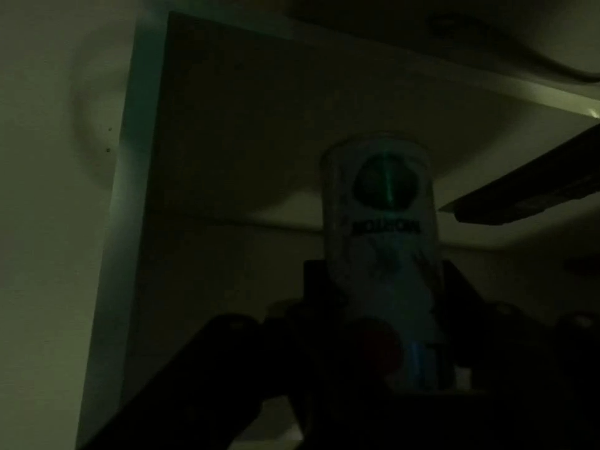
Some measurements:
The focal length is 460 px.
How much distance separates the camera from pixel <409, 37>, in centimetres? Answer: 23.7
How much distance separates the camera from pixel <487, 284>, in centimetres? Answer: 70.0
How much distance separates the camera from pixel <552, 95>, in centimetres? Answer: 27.5
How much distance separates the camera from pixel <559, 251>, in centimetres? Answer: 68.7
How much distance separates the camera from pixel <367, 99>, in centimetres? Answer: 27.7
